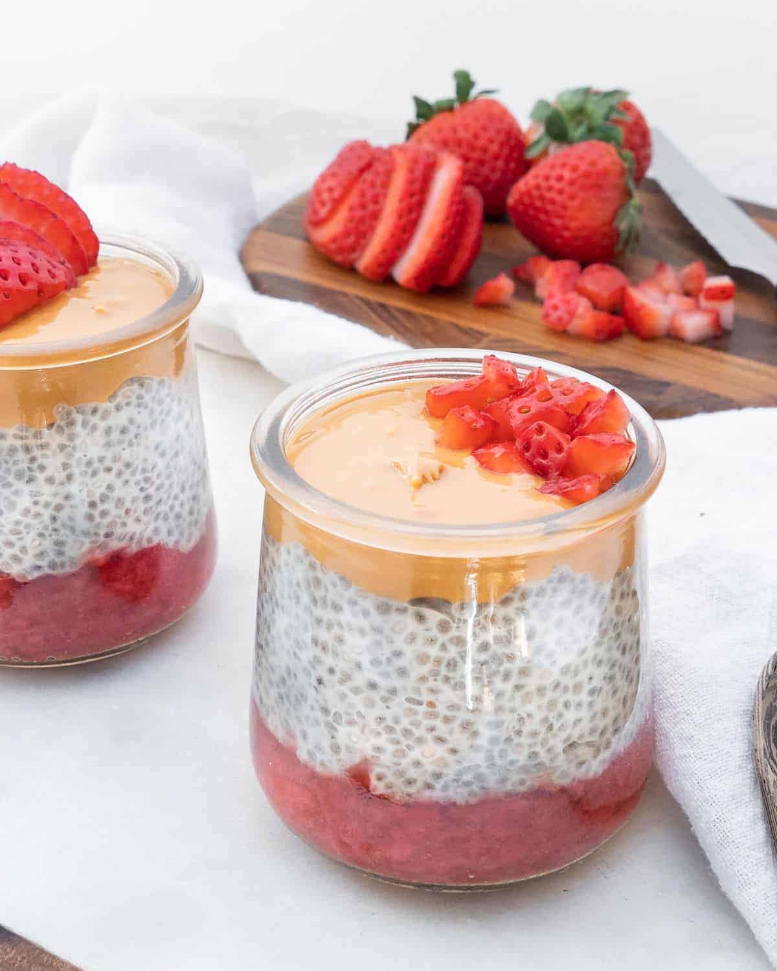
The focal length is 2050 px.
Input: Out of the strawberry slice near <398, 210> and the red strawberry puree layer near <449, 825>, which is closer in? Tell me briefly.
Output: The red strawberry puree layer is the nearer one.
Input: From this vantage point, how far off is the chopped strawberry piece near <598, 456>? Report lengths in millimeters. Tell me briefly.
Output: That's 342mm.
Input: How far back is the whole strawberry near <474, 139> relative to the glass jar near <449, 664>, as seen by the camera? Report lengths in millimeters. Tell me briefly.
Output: My estimate is 309mm.
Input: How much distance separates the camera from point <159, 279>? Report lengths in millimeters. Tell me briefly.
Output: The camera is 419mm from point <159, 279>.
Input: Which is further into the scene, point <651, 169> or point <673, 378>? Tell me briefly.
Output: I think point <651, 169>.
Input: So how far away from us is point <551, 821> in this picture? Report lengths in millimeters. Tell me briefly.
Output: 343mm or so.
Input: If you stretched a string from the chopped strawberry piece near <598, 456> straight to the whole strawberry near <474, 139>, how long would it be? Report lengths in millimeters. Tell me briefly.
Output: They're about 313mm apart.
